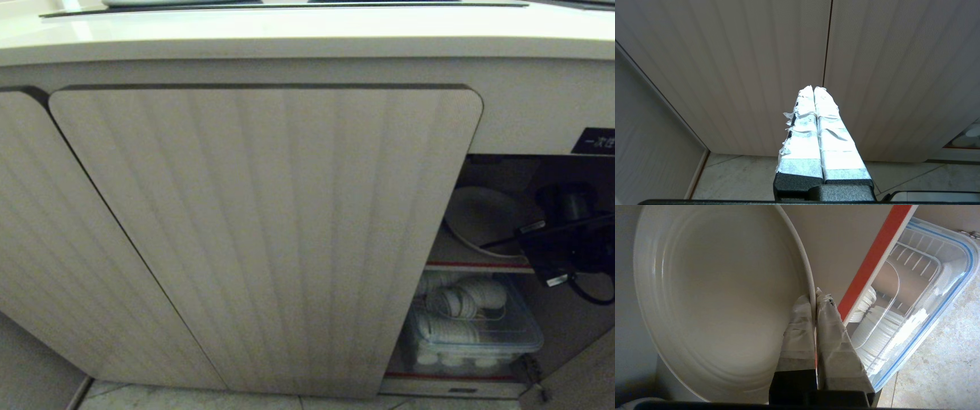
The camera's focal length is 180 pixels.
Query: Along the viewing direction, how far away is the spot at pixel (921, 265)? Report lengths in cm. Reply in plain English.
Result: Roughly 25.8 centimeters from the viewpoint.
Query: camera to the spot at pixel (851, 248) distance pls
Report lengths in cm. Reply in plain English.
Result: I'd estimate 11.9 centimeters.
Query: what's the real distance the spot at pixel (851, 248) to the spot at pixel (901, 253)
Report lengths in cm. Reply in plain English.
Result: Somewhere around 20.9 centimeters.
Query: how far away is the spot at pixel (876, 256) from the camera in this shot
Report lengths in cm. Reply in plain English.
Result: I'd estimate 11.2 centimeters.
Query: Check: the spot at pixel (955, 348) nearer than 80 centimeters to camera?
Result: Yes
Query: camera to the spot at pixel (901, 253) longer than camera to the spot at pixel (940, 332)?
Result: No
